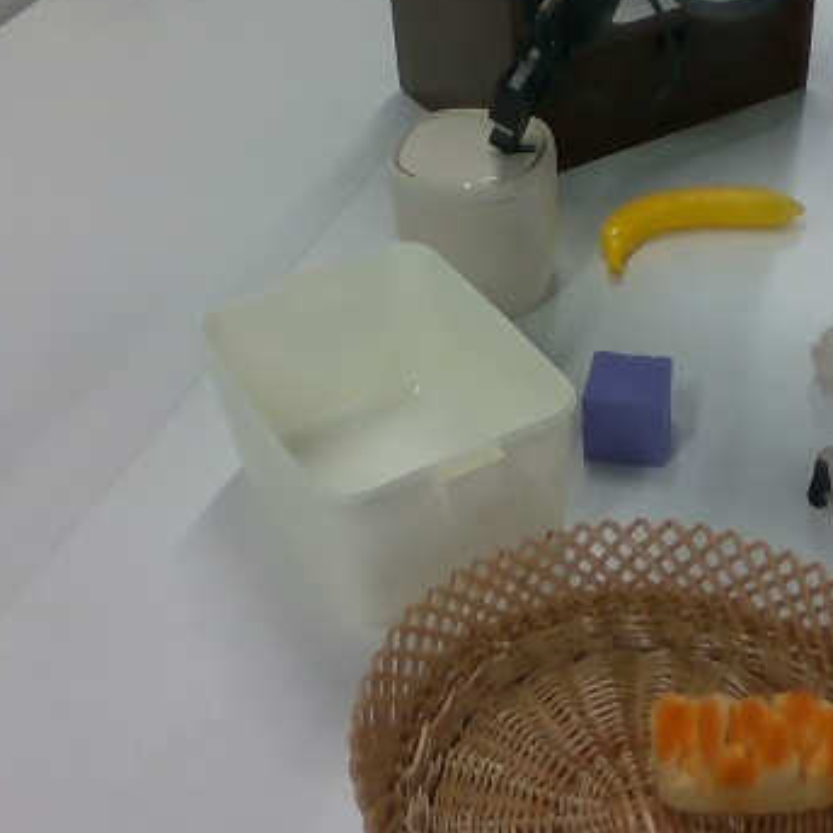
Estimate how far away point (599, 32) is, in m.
1.08
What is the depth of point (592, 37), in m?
1.08
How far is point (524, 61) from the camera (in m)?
1.09
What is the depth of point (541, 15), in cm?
106.9
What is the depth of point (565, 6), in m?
1.06
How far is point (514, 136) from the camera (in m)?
1.17
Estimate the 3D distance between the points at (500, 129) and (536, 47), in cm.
9.3
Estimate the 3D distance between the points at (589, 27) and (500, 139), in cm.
13.2
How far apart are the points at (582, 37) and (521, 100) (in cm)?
6.3
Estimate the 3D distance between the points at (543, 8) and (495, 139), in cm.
13.3
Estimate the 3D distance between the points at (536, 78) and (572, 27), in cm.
5.6
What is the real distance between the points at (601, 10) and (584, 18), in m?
0.01
